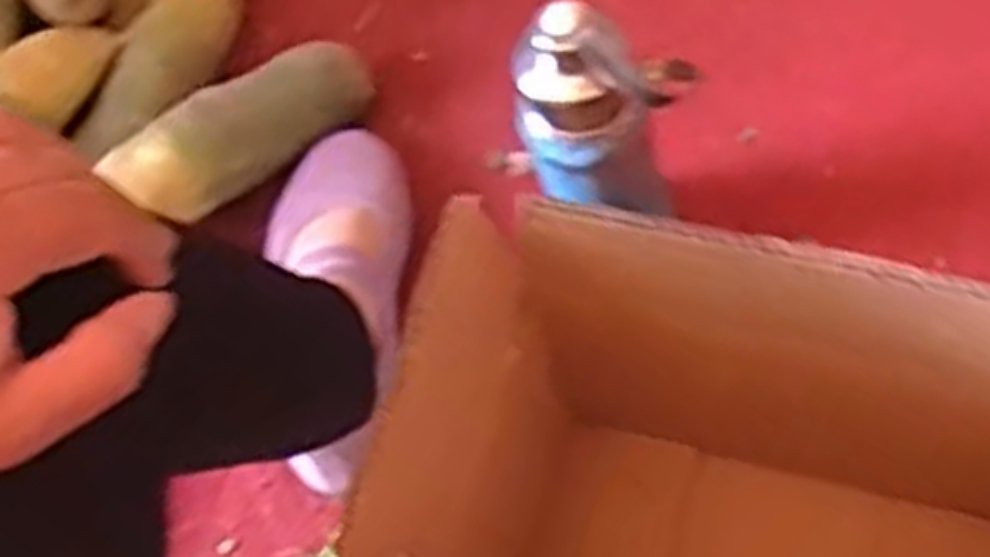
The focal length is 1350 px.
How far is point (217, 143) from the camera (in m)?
0.824
